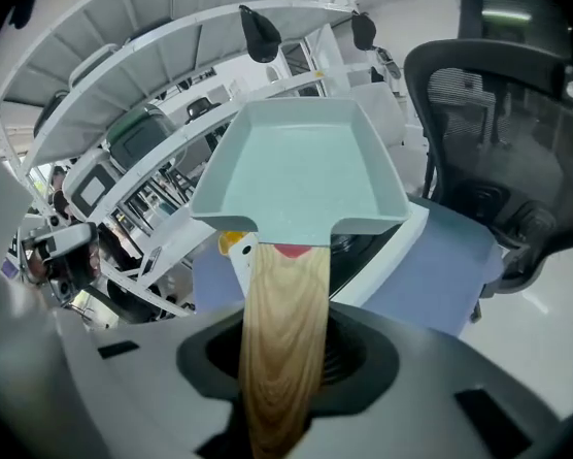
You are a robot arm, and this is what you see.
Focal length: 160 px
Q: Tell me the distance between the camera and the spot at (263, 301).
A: approximately 8.2 centimeters
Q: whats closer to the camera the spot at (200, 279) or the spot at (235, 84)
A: the spot at (200, 279)
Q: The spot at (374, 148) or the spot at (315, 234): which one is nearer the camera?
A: the spot at (315, 234)
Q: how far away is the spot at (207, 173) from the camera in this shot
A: approximately 13.0 centimeters
